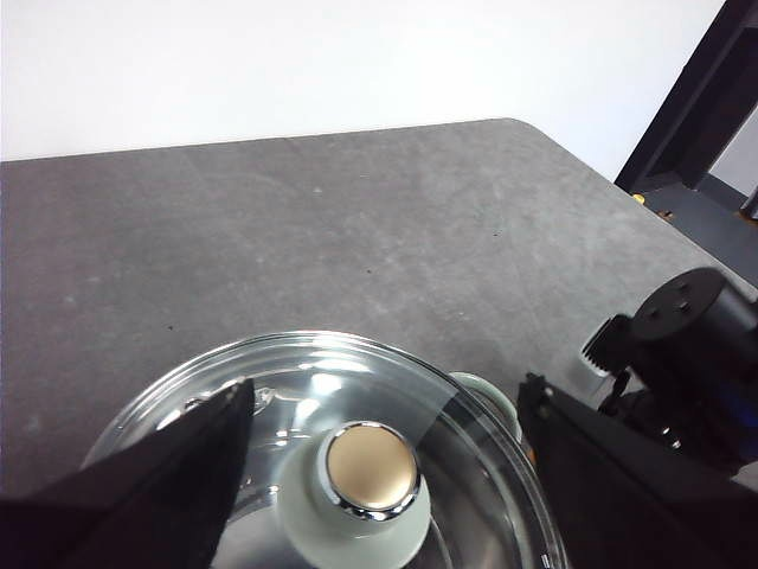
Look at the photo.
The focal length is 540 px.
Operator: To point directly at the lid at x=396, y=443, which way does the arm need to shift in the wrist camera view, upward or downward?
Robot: down
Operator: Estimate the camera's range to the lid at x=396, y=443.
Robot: 23.7 cm
